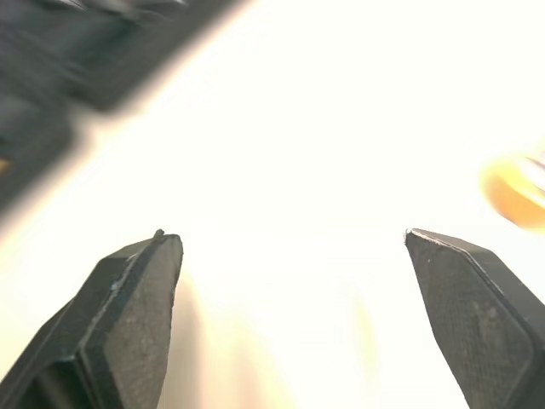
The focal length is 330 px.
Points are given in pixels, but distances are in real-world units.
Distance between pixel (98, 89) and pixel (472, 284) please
about 19.5 cm
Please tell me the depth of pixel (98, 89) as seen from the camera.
about 18.2 cm
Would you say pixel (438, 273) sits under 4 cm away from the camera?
no
